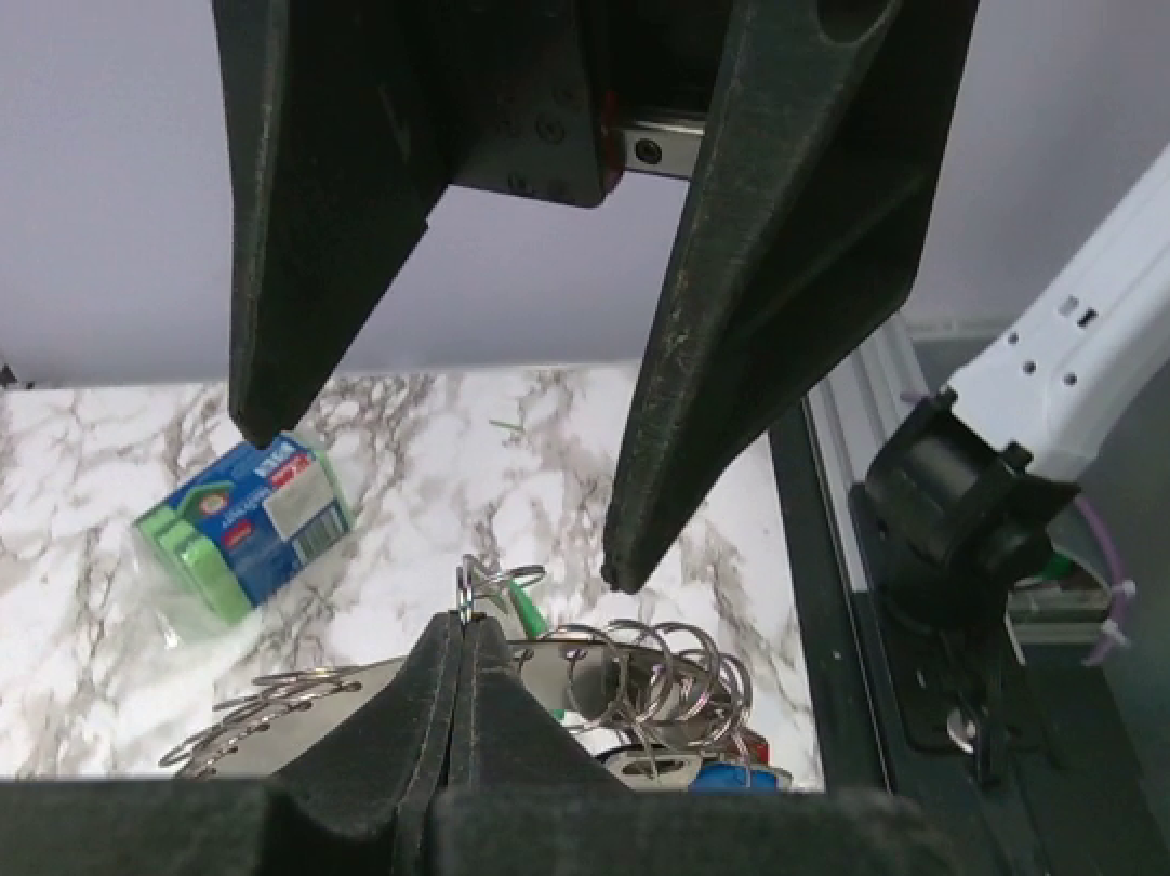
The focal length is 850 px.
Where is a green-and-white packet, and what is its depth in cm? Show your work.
Position in the image: (241, 531)
Edges: (173, 579), (329, 466)
Size in pixels = sqrt((329 - 173)**2 + (579 - 466)**2) = 193 px
True size ~ 12.5 cm
Distance from the camera = focal length * true size / size in pixels = 850 * 12.5 / 193 = 55.1 cm
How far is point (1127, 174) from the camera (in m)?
0.616
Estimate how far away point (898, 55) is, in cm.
11.7
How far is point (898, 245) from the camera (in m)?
0.142
